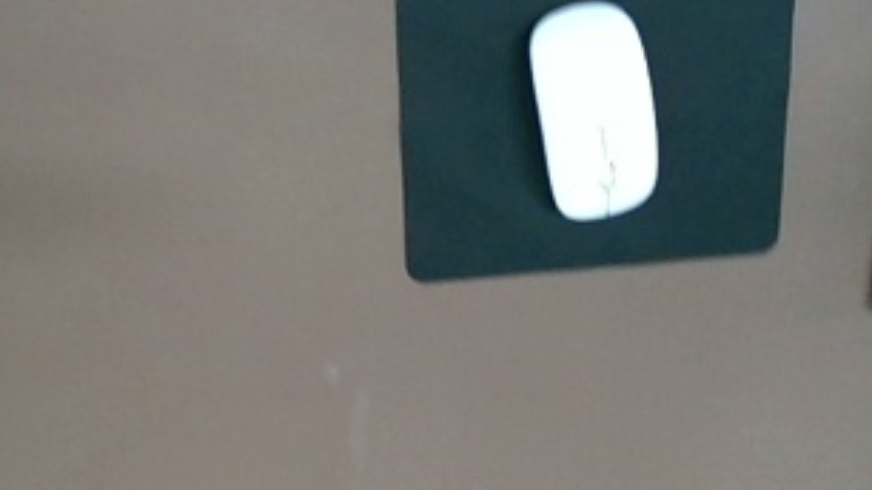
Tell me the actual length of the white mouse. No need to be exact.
About 11 cm.
